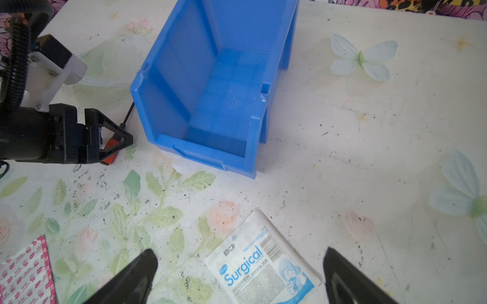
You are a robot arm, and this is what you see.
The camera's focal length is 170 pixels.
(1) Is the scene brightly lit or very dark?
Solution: Fairly brightly lit
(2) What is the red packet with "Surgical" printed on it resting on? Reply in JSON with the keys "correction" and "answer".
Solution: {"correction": "The packet marked Surgical is white and blue, not red.", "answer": "It is resting on a pale surface with a leaf and flower pattern."}
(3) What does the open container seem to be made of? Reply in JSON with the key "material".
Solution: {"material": "plastic"}
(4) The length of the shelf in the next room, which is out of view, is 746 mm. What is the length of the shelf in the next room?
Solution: 746 mm
(5) With 7.9 cm more along my pointing direction, would I still be short of the blue bin at pixel (201, 153)?
Solution: yes
